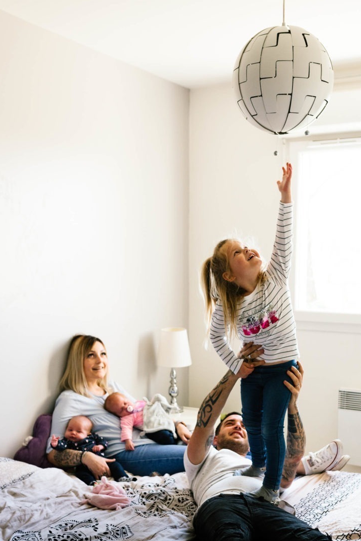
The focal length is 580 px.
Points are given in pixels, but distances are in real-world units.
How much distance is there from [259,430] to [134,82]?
2.52 m

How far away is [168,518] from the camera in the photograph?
220cm

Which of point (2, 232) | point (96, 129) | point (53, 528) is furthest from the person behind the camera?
point (96, 129)

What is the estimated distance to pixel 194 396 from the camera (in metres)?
4.58

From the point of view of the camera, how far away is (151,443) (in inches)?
129

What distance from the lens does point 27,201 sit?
311cm

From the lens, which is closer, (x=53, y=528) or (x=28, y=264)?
(x=53, y=528)

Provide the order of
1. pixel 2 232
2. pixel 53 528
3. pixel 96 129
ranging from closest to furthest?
1. pixel 53 528
2. pixel 2 232
3. pixel 96 129

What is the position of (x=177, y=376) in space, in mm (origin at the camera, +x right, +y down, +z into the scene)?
(-19, 810, 4486)

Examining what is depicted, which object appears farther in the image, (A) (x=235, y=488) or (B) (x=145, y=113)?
(B) (x=145, y=113)

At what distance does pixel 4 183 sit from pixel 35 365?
3.23 feet

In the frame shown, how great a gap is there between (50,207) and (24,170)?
262mm

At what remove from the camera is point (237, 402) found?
4.35 metres

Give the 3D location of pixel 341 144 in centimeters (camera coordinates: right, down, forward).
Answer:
(110, -86, 400)

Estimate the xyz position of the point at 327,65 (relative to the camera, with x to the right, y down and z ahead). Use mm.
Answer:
(458, -641, 1832)

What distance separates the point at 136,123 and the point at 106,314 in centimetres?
131

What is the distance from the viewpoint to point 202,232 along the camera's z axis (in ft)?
14.9

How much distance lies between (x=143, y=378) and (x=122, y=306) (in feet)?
1.88

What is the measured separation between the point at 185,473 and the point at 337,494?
73 cm

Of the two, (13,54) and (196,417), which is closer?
(13,54)

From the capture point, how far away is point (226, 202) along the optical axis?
442 centimetres

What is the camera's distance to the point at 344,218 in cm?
414

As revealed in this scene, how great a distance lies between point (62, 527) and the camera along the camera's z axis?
7.00 ft
